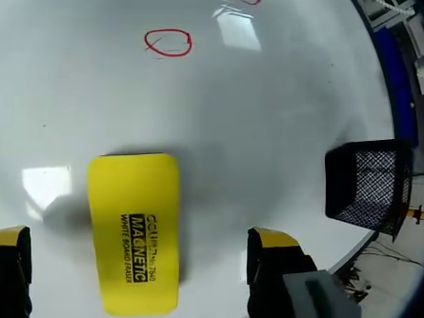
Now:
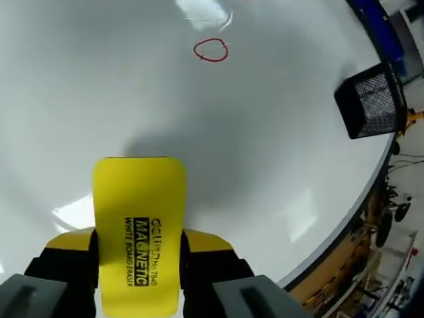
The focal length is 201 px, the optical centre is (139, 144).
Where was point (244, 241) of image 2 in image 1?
hidden
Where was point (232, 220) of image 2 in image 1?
hidden
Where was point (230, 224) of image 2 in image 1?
hidden
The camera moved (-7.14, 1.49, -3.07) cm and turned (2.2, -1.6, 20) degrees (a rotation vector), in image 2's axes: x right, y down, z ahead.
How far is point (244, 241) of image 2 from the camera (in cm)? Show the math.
In image 1: hidden, so can't triangulate
Estimated depth ≈ 15.1 cm
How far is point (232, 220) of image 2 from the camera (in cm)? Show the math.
In image 1: hidden, so can't triangulate
Estimated depth ≈ 15.4 cm
